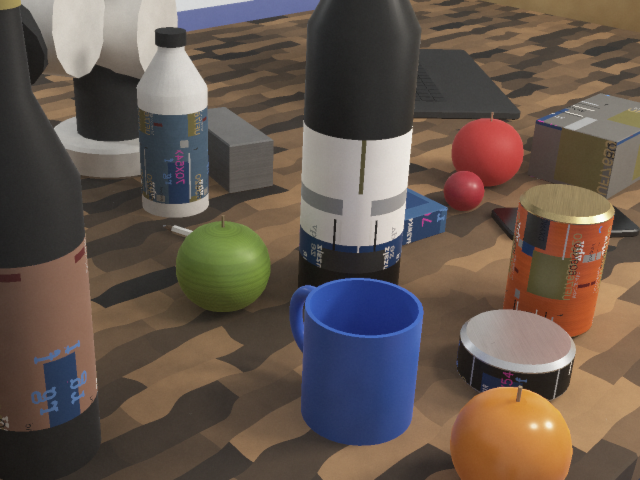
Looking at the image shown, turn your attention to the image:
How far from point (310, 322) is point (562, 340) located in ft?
0.667

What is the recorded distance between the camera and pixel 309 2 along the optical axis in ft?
21.770

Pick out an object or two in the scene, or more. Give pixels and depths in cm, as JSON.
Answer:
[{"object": "bottle", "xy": [173, 130], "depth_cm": 87.1}, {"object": "box", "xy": [589, 145], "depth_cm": 99.5}]

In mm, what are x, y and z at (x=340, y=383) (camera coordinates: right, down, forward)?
(13, 93, 581)

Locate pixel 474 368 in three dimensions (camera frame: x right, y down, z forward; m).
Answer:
(0.112, 0.093, 0.651)

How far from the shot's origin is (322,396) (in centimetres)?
59.3

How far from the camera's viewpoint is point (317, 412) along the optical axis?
23.70 inches

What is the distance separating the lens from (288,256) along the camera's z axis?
0.845m

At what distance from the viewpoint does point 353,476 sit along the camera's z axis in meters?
0.572

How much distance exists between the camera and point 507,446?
1.698ft

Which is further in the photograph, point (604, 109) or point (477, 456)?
point (604, 109)

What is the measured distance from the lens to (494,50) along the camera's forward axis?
5.282ft

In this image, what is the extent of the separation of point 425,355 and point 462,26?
120.9 cm

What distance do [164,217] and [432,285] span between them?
0.942ft

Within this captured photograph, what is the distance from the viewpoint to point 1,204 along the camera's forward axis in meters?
0.472

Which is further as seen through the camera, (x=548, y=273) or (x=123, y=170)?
(x=123, y=170)

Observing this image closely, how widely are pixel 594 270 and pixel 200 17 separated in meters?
5.625

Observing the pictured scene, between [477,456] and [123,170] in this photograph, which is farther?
[123,170]
